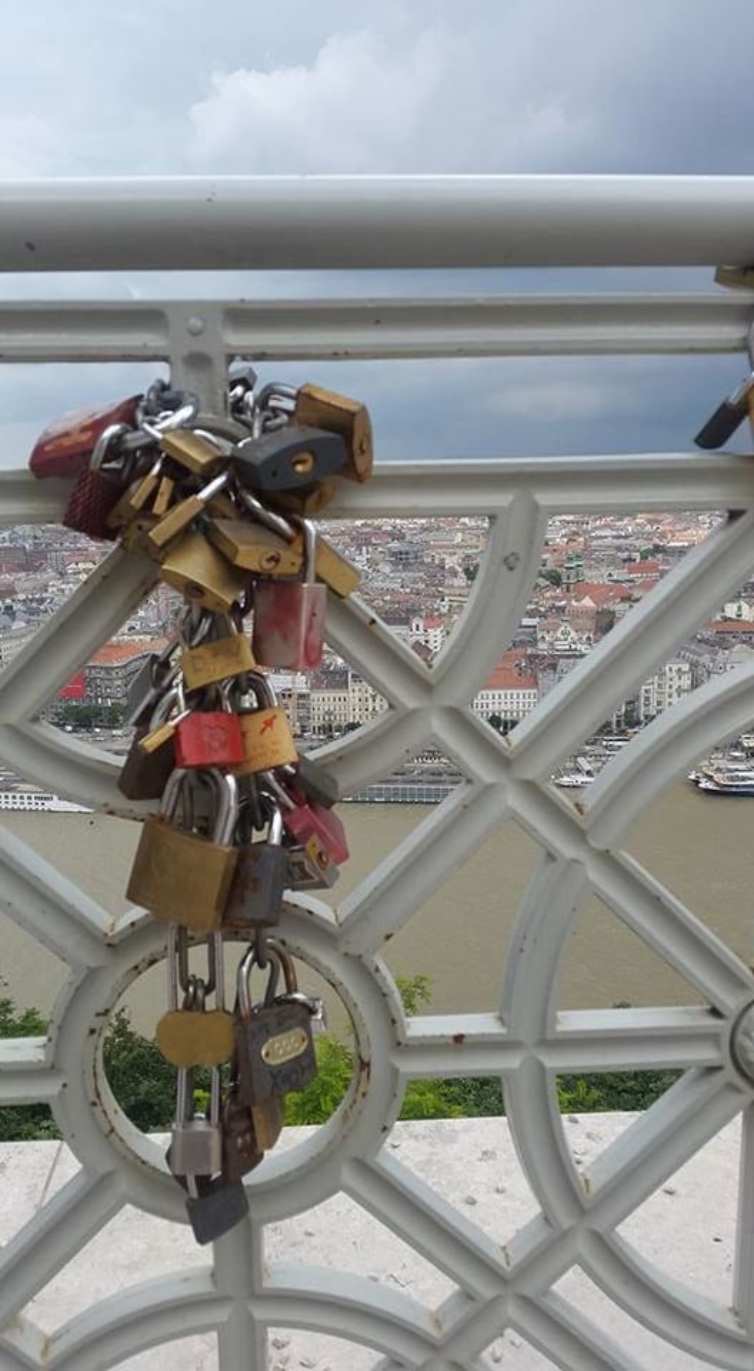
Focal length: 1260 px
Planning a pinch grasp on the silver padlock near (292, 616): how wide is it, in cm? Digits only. 3.5
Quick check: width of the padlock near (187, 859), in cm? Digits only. 4.9
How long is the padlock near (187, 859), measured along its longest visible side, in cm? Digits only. 7.5
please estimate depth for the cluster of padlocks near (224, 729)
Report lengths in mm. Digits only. 614
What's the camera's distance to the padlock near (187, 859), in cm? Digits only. 61.6
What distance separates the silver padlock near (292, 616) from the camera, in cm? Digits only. 61.8
